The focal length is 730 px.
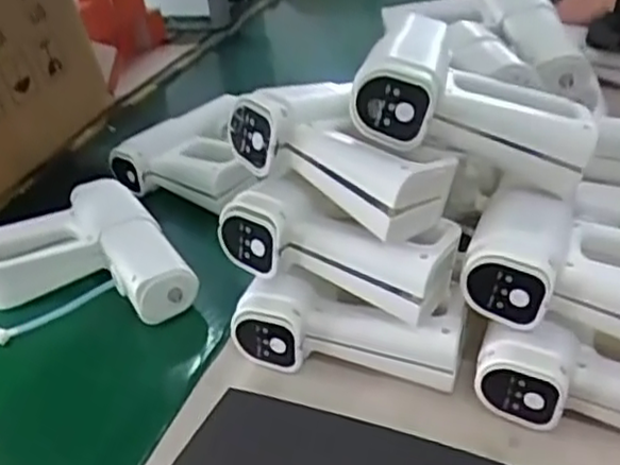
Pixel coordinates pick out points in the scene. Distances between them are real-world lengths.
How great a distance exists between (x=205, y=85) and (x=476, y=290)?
112.6 centimetres

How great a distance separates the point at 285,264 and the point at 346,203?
0.266 ft

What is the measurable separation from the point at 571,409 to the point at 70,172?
825 millimetres

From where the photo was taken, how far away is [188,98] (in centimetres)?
157.2

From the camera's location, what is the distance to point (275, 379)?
1.918 feet

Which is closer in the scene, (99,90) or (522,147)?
(522,147)

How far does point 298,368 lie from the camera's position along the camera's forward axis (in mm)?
588

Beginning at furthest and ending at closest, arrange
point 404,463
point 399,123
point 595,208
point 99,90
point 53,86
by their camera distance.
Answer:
1. point 99,90
2. point 53,86
3. point 595,208
4. point 399,123
5. point 404,463

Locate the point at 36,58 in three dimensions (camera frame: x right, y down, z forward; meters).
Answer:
(-0.325, -0.206, 0.864)

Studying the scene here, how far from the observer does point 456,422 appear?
54.3 centimetres

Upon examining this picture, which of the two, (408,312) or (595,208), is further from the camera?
(595,208)

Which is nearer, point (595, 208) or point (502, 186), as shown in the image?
point (502, 186)

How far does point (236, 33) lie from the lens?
4.548 ft

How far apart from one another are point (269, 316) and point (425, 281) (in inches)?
5.00

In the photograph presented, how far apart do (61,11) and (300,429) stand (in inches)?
24.62

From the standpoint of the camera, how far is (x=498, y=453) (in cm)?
50.8

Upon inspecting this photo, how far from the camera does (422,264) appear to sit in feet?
1.723

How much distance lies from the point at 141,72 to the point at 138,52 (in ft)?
0.201

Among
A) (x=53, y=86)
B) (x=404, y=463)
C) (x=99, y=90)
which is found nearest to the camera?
(x=404, y=463)

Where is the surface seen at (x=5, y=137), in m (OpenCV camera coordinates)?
(-0.349, -0.109, 0.834)

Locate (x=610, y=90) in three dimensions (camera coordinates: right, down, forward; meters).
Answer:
(0.405, -0.191, 1.001)

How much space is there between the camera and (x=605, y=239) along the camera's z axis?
1.843ft

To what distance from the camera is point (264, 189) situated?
1.891 feet
